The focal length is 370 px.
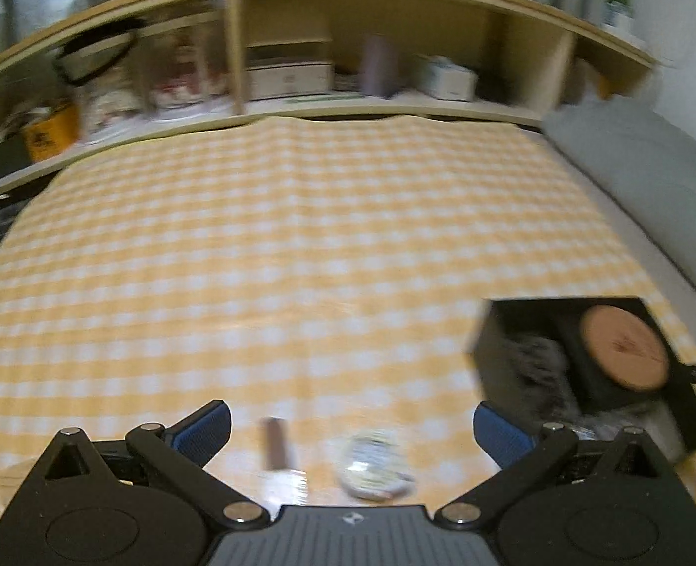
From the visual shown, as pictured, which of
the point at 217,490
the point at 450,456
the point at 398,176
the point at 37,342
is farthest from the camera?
the point at 398,176

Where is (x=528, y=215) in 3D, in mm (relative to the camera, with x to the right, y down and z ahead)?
(261, -103, 489)

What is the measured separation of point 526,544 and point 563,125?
0.84m

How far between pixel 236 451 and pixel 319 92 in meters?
0.70

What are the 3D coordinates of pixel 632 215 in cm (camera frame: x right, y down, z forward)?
(52.2, -14.0, 52.8)

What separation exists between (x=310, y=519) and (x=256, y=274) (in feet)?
1.14

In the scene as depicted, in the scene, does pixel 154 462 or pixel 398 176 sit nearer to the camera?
pixel 154 462

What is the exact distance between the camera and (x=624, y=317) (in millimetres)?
288

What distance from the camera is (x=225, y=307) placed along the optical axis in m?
0.35

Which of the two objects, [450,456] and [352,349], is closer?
[450,456]

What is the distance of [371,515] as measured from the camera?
0.06 metres

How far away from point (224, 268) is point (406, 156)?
1.130ft

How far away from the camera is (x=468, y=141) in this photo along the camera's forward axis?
2.068 ft

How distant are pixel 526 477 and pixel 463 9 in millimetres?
1039

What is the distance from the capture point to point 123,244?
40.2 centimetres

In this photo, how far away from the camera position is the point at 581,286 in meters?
0.40

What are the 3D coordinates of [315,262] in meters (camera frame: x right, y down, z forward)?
(-0.035, -0.022, 0.403)

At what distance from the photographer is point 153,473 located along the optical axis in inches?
2.79

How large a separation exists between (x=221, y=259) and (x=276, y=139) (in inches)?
10.71

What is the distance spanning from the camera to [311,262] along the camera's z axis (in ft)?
1.32

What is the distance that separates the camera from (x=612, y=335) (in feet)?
0.89

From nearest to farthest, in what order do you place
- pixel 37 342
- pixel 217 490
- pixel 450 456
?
1. pixel 217 490
2. pixel 450 456
3. pixel 37 342
